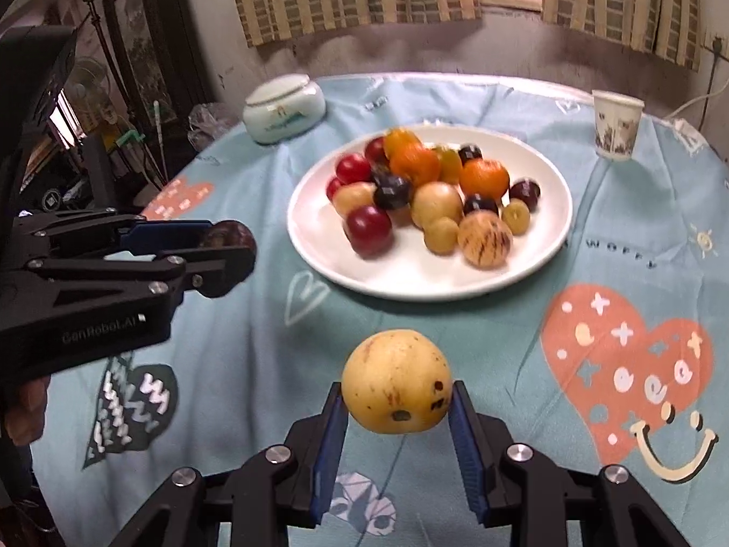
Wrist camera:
between the large yellow fruit seen at (397, 379) and the white plate which is further from camera
The white plate is more distant.
What gripper opening do I need for the large yellow fruit seen at (397, 379)? Round it.
About 4 centimeters.
Taking depth into account, what's the distance between the large yellow fruit seen at (397, 379) and the white plate seen at (405, 273)? Round it.
Approximately 16 centimeters.
